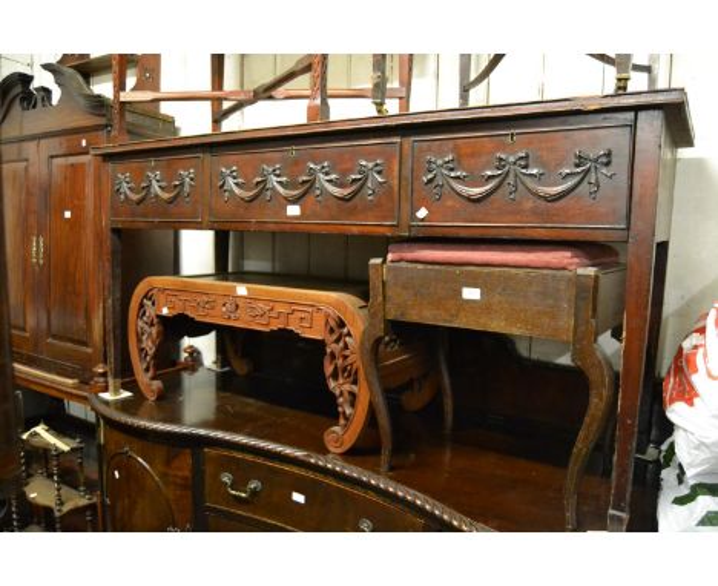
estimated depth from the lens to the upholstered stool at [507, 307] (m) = 1.49
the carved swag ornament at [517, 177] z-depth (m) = 1.49
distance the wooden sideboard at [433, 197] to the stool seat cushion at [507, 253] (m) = 0.21
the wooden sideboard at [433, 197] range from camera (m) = 1.59
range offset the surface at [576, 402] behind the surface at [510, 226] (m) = 0.54
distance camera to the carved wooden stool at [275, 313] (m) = 1.88
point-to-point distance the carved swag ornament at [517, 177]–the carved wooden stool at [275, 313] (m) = 0.72
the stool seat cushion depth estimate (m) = 1.51
